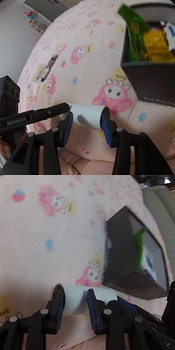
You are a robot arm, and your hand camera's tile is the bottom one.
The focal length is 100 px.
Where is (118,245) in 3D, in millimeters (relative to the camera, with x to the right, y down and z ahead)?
(80, -43, 253)

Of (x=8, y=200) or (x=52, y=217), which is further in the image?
(x=52, y=217)

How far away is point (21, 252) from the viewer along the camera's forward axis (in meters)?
0.123

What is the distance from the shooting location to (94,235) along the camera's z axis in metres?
0.249

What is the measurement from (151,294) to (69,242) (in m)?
0.321

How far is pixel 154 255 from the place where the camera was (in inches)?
17.46

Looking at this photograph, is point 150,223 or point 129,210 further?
point 150,223

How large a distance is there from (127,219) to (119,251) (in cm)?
10.1

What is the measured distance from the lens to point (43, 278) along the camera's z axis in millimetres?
140

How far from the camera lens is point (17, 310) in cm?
10.3

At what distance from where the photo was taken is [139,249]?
0.664 feet

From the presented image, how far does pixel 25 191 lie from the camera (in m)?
0.137

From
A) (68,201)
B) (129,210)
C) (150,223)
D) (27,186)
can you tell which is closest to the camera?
(27,186)

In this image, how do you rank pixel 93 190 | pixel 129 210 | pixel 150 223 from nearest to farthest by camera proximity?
pixel 129 210 < pixel 93 190 < pixel 150 223

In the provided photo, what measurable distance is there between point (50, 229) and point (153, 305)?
51.4 centimetres

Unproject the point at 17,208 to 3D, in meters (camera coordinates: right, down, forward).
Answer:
(-0.110, -0.089, 0.124)

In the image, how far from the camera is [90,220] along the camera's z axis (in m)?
0.252

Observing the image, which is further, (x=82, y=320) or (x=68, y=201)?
(x=68, y=201)

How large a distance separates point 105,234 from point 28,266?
0.248m

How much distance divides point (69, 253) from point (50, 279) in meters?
0.059

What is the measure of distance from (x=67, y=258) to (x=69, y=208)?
0.115 meters

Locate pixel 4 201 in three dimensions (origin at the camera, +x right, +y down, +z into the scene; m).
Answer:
(-0.131, -0.104, 0.107)

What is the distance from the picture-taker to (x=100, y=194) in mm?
363
